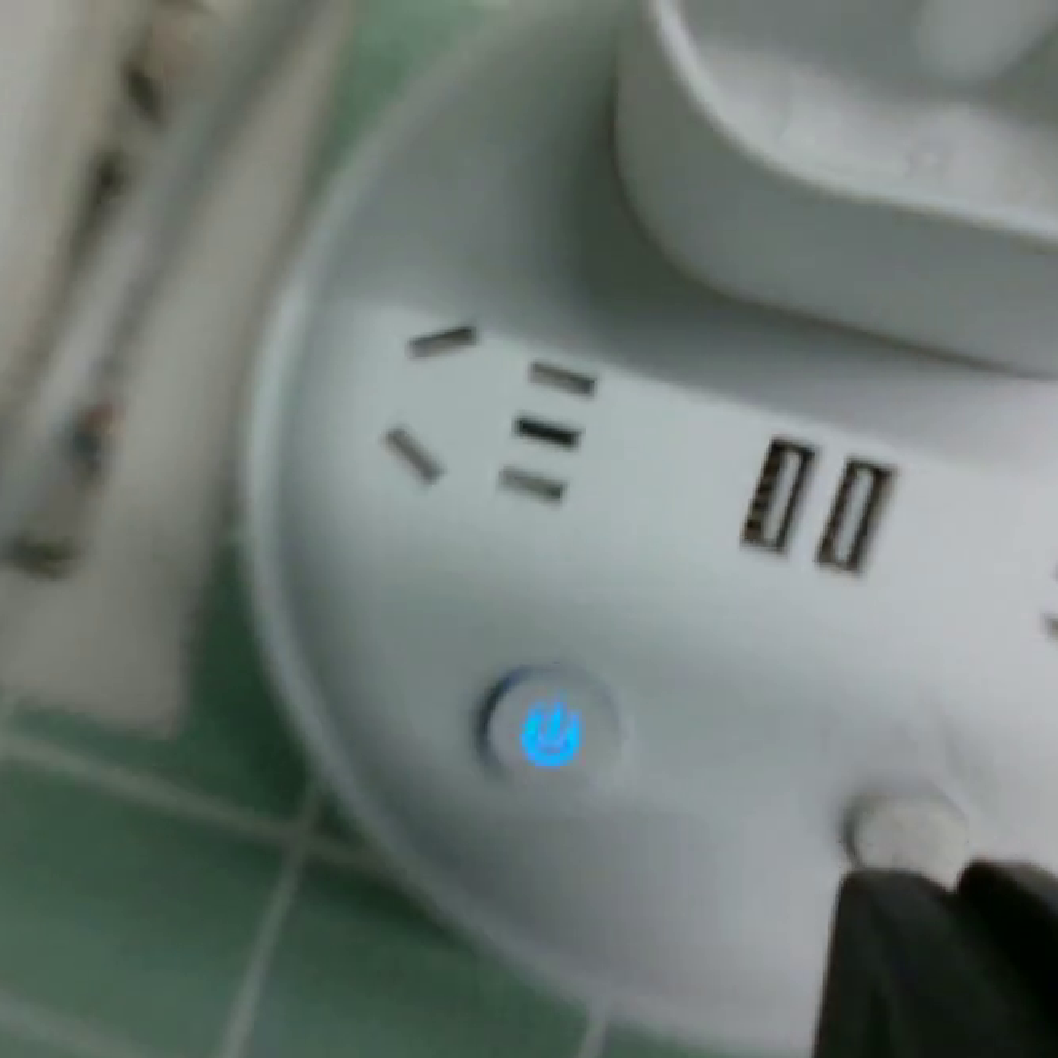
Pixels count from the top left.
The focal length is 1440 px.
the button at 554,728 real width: 0.6 inches
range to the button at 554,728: 6.7 inches
